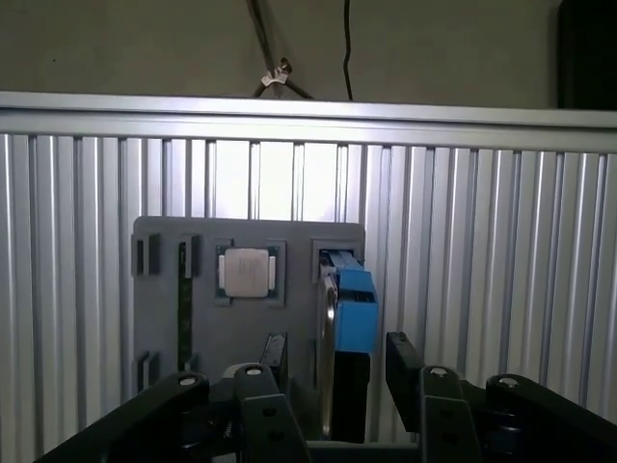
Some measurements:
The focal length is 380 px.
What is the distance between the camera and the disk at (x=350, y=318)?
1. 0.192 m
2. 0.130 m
1
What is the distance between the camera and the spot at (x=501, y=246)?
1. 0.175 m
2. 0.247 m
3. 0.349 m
3
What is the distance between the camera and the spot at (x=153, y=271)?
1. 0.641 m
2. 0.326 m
2
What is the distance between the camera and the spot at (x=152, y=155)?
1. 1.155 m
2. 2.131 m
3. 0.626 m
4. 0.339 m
4
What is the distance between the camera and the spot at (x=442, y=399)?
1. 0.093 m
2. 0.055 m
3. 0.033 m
1
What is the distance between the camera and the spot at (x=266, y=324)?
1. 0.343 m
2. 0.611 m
1
